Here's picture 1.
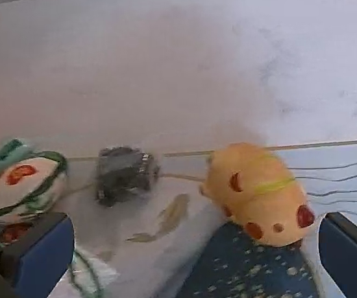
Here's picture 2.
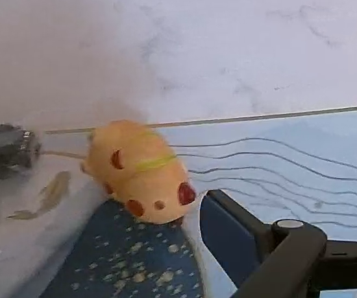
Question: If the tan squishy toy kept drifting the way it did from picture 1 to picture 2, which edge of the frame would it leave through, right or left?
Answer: left

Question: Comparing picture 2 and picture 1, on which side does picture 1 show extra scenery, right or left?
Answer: left

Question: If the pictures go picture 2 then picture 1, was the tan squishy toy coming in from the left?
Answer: yes

